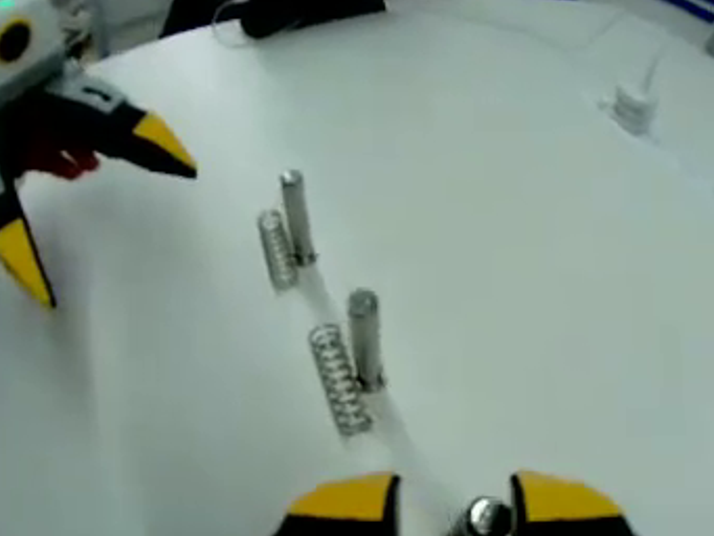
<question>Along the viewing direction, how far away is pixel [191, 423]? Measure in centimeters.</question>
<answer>18.9 centimeters</answer>
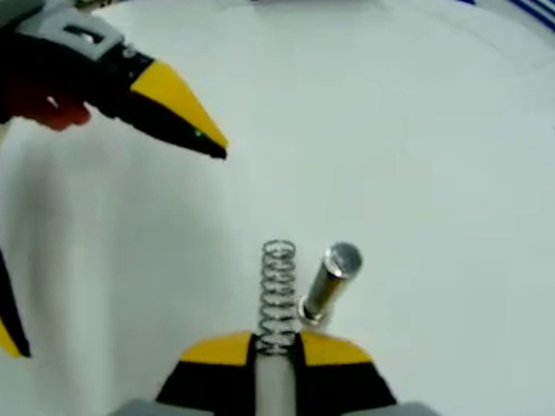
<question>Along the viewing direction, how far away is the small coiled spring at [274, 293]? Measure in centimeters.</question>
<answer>13.3 centimeters</answer>
